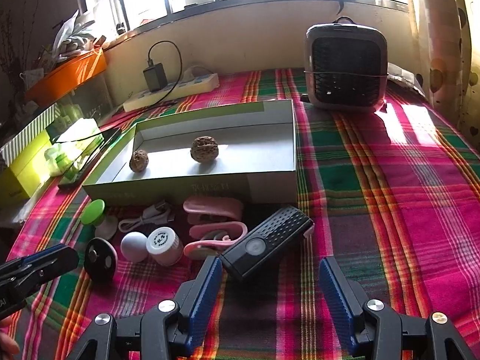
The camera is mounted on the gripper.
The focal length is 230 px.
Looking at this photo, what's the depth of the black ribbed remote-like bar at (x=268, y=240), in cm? around 14.7 centimetres
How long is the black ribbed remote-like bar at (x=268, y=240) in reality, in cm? around 6.5 centimetres
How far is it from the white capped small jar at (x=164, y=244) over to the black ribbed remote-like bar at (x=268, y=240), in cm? around 7.9 centimetres
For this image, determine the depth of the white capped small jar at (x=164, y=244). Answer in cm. around 15.7 centimetres
